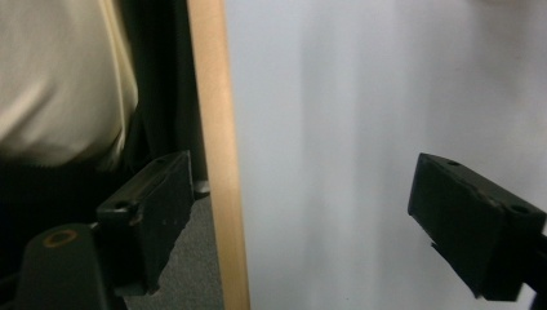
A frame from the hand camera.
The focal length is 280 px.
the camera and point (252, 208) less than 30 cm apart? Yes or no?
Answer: Yes.
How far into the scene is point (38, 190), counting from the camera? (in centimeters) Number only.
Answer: 24.7
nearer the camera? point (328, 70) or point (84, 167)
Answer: point (328, 70)
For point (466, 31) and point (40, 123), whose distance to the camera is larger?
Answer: point (40, 123)
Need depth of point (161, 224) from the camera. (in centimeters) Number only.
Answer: 7.5
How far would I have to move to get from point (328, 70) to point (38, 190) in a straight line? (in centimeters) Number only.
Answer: 26.8
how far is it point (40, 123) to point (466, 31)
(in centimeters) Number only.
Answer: 30.9
